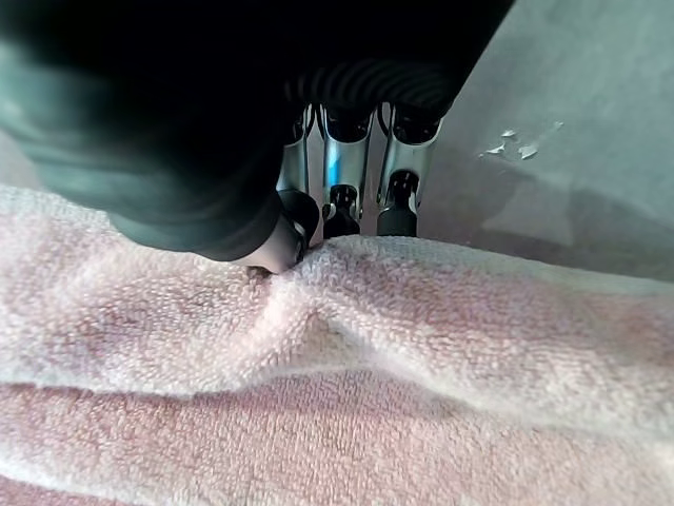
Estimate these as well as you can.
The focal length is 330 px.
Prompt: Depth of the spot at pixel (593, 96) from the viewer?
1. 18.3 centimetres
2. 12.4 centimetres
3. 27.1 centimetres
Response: 2

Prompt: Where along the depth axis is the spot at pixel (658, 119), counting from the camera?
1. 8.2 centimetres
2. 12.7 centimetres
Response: 2

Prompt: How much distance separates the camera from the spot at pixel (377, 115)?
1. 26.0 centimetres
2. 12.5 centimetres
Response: 2

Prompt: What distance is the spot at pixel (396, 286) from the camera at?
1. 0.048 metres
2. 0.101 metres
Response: 2

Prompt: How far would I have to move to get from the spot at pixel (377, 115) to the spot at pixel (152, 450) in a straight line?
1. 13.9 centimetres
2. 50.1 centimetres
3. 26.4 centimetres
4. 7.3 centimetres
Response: 1

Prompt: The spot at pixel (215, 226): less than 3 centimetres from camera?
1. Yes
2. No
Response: 2

